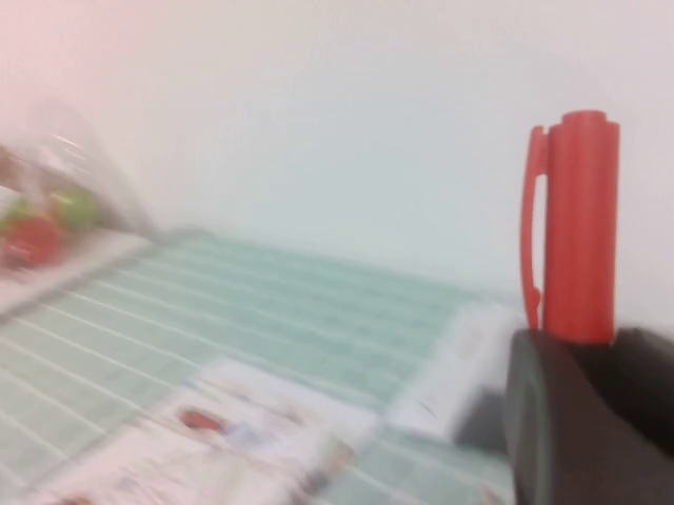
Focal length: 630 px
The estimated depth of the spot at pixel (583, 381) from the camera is 8.8 centimeters.
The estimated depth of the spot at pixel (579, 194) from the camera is 11.8 centimeters.
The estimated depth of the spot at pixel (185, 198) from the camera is 101.9 centimeters.
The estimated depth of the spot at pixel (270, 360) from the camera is 66.7 centimeters.
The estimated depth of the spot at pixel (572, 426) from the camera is 7.2 centimeters.
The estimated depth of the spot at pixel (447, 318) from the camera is 70.6 centimeters.
